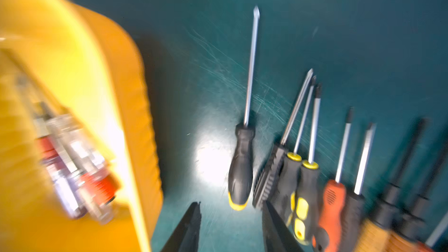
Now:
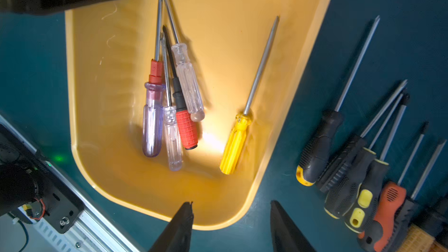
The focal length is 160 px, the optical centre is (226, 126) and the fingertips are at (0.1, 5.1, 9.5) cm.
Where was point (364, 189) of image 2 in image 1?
[300, 198]
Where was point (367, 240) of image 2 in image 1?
[319, 248]
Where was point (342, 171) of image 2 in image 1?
[269, 186]
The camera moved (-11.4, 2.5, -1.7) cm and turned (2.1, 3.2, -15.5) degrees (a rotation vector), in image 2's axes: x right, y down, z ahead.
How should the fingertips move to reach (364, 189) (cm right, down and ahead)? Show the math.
Match in image 1: (300, 198)
Lens distortion: small
Without the rotation = (300, 198) rotated by (-2.1, -3.2, 15.5) degrees = (268, 220)
Shift in x = 268 - 364 = -96 px
Pixels from centre = 268 - 226 = 42 px
Depth = (focal length * move right - pixels from centre * move ahead) / shift = (160 * (-11.4) - 42 * (-1.7)) / (-96) = (-1824 - (-71.4)) / (-96) = -1752.6 / (-96) = 18.3 cm
Right of the camera ≈ 15.8 cm
Down from the camera ≈ 6.7 cm
Offset = (right, down, depth) - fingertips = (15.8, 6.7, 18.3) - (0.1, 5.1, 9.5) = (15.7, 1.6, 8.8) cm
Between the fingers? no
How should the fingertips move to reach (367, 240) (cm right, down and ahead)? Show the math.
Match in image 1: (319, 248)
Lens distortion: small
Without the rotation = (319, 248) rotated by (-2.1, -3.2, 15.5) degrees = (274, 274)
Shift in x = 274 - 367 = -93 px
Pixels from centre = 274 - 226 = 48 px
Depth = (focal length * move right - pixels from centre * move ahead) / shift = (160 * (-11.4) - 48 * (-1.7)) / (-93) = (-1824 - (-81.6)) / (-93) = -1742.4 / (-93) = 18.7 cm
Right of the camera ≈ 16.5 cm
Down from the camera ≈ 12.5 cm
Offset = (right, down, depth) - fingertips = (16.5, 12.5, 18.7) - (0.1, 5.1, 9.5) = (16.4, 7.4, 9.2) cm
Between the fingers? no
